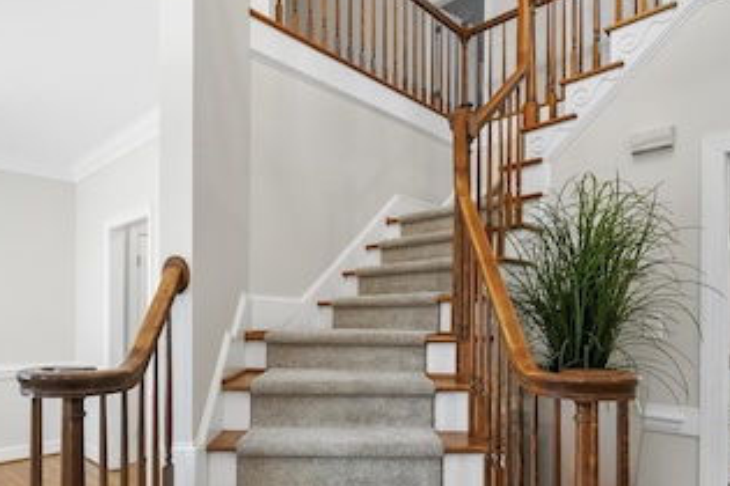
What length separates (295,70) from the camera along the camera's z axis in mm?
3109

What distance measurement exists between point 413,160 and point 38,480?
3179 millimetres

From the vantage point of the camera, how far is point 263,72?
2.96 metres

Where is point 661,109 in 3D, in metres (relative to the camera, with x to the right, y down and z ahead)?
(1.39, -0.60, 2.72)

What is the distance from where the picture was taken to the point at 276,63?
3.02 m

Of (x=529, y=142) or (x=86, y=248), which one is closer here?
(x=529, y=142)

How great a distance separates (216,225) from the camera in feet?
6.86

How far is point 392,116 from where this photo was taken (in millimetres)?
3761

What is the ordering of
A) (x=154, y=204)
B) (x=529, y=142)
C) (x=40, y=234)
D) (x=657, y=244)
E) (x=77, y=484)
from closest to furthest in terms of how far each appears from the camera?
(x=77, y=484) < (x=657, y=244) < (x=529, y=142) < (x=154, y=204) < (x=40, y=234)

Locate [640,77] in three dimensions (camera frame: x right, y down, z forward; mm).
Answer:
(1323, -767, 2811)

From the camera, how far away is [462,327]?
2.33 m

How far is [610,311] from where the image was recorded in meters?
2.15

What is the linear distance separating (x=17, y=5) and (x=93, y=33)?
1.18 ft

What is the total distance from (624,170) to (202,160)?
80.7 inches

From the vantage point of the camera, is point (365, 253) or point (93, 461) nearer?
point (365, 253)

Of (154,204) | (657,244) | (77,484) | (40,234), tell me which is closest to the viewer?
(77,484)

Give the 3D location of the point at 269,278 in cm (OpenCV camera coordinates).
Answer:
(-53, 22, 289)

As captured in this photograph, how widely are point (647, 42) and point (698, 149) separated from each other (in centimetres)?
59

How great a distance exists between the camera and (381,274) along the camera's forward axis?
316cm

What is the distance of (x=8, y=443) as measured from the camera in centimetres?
436

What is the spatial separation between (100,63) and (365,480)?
2883mm

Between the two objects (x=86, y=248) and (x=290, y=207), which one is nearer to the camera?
(x=290, y=207)

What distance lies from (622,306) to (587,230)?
0.34m
